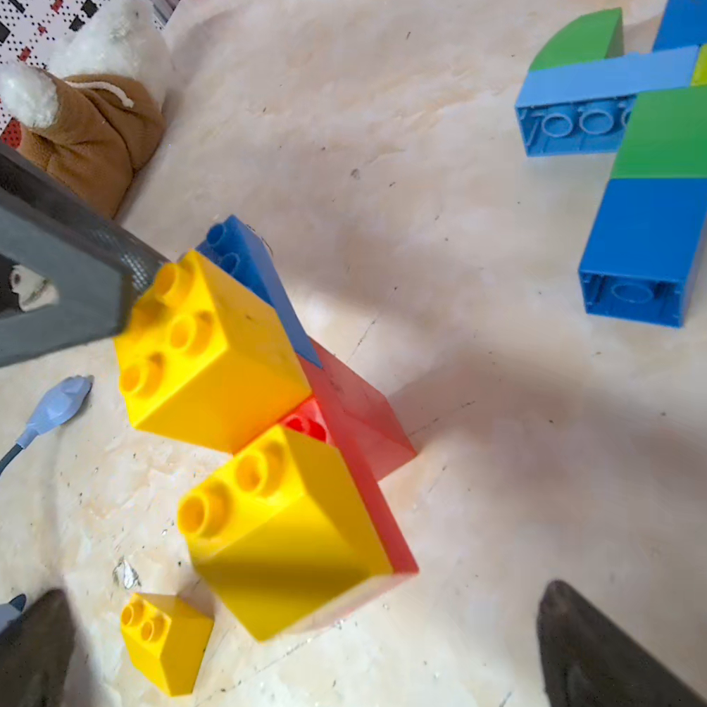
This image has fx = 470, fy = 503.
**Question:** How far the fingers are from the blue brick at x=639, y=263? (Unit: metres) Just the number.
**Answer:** 0.154

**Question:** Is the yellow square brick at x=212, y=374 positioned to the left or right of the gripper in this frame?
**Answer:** left

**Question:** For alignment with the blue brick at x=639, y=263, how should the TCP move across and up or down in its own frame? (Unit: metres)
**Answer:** 0.115 to the right, 0.041 up

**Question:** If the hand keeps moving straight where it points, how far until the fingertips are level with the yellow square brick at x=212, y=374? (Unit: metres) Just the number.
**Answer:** 0.028

